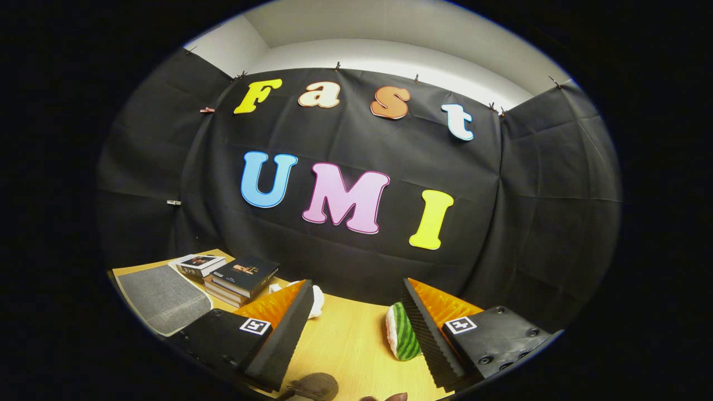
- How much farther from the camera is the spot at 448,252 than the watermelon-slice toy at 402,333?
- 49.9 centimeters
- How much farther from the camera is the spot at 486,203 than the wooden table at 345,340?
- 44.4 centimeters
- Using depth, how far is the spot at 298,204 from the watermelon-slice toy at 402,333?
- 73.3 centimeters
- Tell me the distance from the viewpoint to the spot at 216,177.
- 80.5 centimeters
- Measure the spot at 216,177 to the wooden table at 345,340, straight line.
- 110.7 centimeters
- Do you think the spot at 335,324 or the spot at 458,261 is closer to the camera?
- The spot at 335,324
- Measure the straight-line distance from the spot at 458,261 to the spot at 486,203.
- 39.7 centimeters
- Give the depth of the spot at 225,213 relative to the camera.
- 80.5 centimeters
